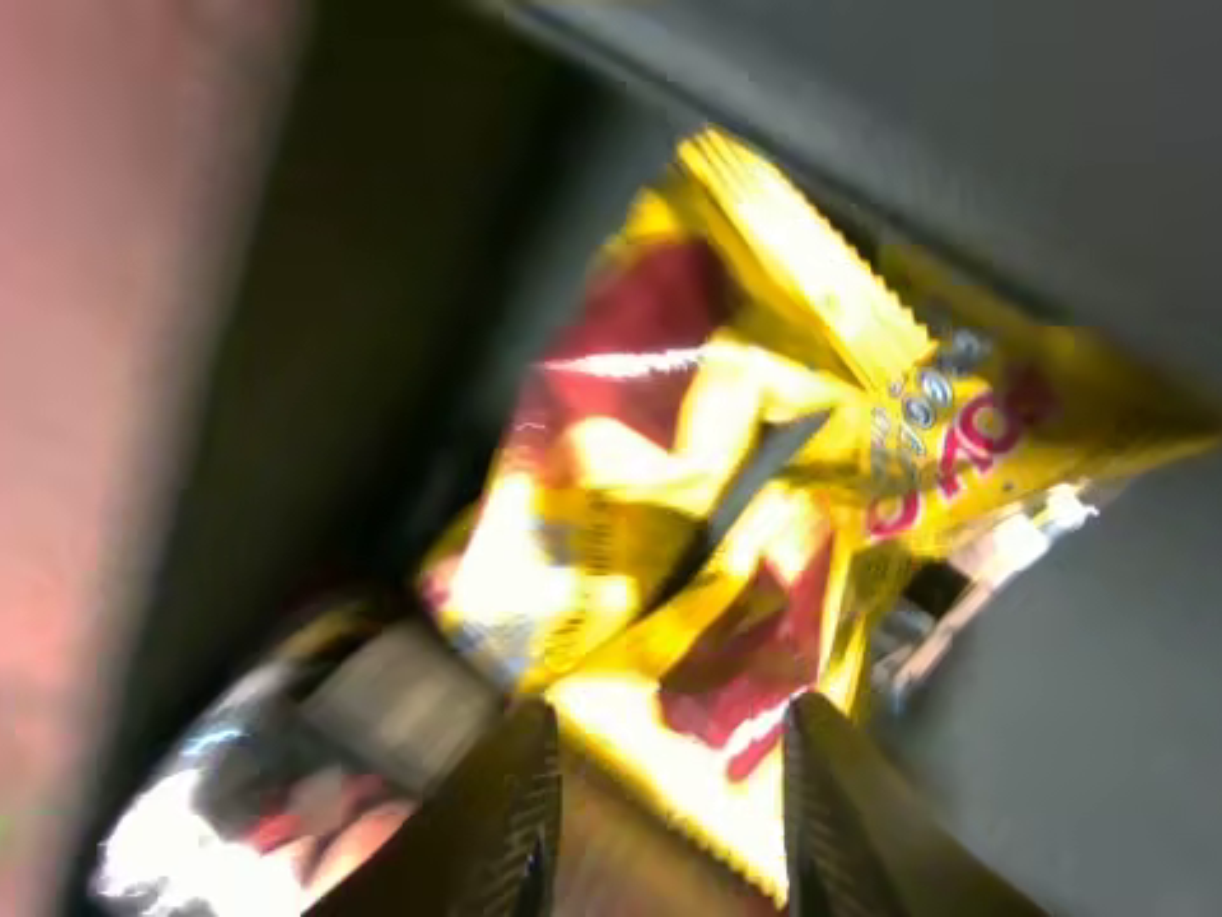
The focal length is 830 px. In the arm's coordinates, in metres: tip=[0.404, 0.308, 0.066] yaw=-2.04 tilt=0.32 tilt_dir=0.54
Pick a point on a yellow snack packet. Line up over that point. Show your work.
Yellow snack packet: at (675, 699)
Where the gripper would land: (722, 621)
Error right in the image ≈ -0.006 m
Error up in the image ≈ -0.012 m
Image right, in the arm's axes = (cos(yaw), sin(yaw)) = (cos(-2.04), sin(-2.04)) = (-0.452, -0.892)
Image up, in the arm's axes = (-sin(yaw), cos(yaw)) = (0.892, -0.452)
Move = error right × image right + error up × image up = -0.006 × (-0.452, -0.892) + (-0.012) × (0.892, -0.452) = (-0.008, 0.011) m
Goal = tip + move = (0.404, 0.308) + (-0.008, 0.011) = (0.396, 0.319) m
Length of the move = √((-0.008)² + 0.011²) = 0.014 m
Lined up before the move (within 0.02 m)? 0.014 < 0.02, so yes
